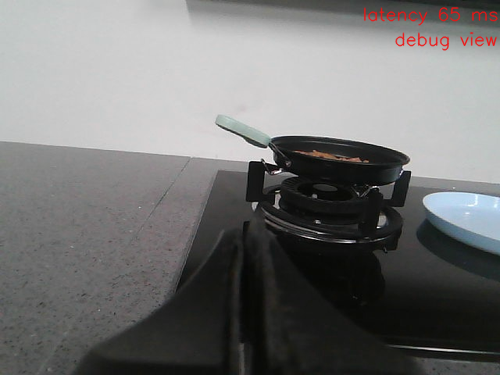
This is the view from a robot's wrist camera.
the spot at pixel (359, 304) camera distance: 301 millimeters
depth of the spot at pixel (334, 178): 397 millimeters
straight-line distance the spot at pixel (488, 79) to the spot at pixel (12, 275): 782 millimeters
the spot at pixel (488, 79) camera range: 708 millimeters
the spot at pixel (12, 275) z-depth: 309 millimeters
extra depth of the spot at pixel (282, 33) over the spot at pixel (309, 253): 307 millimeters
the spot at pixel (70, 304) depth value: 278 millimeters
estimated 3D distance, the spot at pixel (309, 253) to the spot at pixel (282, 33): 448 millimeters
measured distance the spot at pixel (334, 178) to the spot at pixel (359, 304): 136 millimeters
